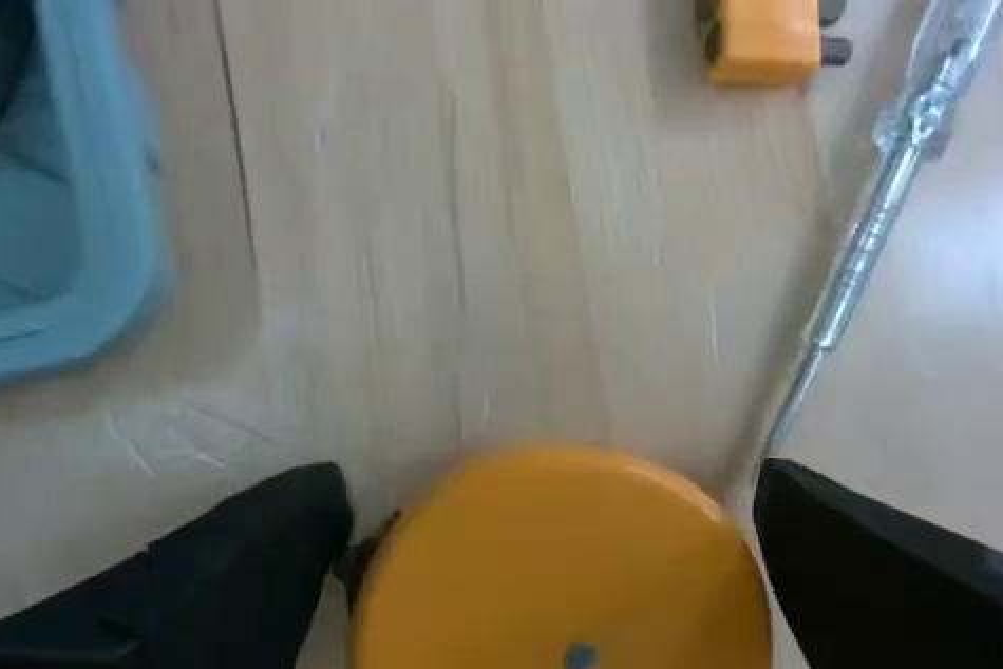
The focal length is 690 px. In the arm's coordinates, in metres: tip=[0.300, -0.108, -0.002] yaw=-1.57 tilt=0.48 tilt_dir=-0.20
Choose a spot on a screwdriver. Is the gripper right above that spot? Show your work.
Screwdriver: pixel (947, 83)
Spot straight below the gripper: (561, 492)
Error right in the image ≈ 0.071 m
Error up in the image ≈ 0.073 m
Image right, in the arm's axes = (cos(yaw), sin(yaw)) = (cos(-1.57), sin(-1.57)) = (0.001, -1.000)
Image up, in the arm's axes = (-sin(yaw), cos(yaw)) = (1.000, 0.001)
Move = error right · image right + error up · image up = 0.071 · (0.001, -1.000) + 0.073 · (1.000, 0.001) = (0.073, -0.071) m
Goal = tip + move = (0.300, -0.108) + (0.073, -0.071) = (0.373, -0.179) m
Distance to move = √(0.073² + (-0.071)²) = 0.102 m
Lined up (within 0.02 m)? 0.102 ≥ 0.02, so no
